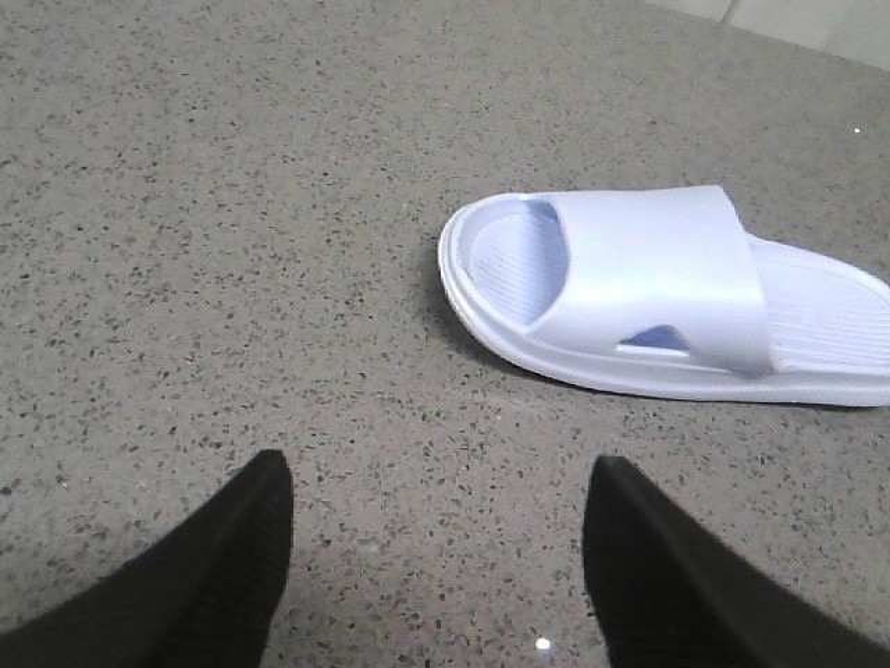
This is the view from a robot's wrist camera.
<question>gap between jaw tips and the slipper seen at <632, 292>?</question>
<answer>174 millimeters</answer>
